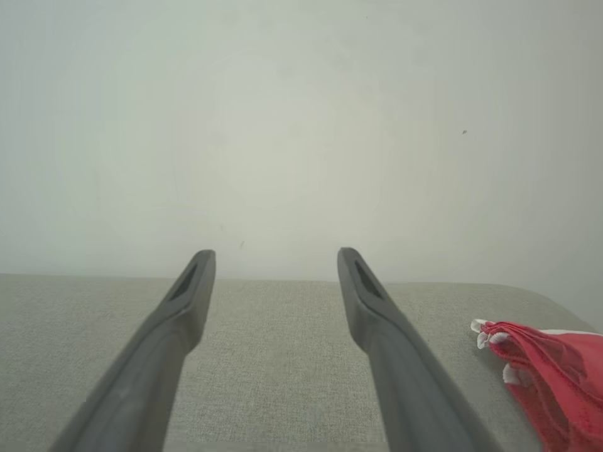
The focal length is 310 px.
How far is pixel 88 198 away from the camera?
22.97 inches

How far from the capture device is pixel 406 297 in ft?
1.335

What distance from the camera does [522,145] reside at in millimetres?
510

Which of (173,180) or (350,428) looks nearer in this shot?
(350,428)

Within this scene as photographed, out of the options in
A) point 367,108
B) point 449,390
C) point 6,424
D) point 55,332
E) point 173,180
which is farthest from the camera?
point 173,180

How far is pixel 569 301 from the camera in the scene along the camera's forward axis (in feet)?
1.923

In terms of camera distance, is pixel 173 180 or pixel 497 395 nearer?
pixel 497 395

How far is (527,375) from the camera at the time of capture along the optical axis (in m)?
0.250

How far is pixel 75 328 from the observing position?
328 millimetres

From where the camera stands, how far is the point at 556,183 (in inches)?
20.60

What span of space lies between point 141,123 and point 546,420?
0.653 metres

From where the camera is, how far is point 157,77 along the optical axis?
51.6 centimetres

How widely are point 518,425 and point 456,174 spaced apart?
1.312ft

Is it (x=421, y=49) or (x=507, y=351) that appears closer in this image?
(x=507, y=351)

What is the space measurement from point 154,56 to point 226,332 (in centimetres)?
46.5

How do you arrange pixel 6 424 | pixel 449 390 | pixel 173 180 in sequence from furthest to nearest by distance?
pixel 173 180 → pixel 6 424 → pixel 449 390

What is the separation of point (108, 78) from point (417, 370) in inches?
25.40

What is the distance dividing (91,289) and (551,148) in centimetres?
74.9

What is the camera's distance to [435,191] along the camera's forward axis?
0.540 meters

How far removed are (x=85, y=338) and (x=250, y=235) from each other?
1.066ft

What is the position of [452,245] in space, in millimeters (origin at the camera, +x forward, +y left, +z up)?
(566, -276, -35)

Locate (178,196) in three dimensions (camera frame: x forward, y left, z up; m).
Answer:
(0.571, 0.231, 0.057)

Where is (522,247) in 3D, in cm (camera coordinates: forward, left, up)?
(55.9, -40.1, -3.8)
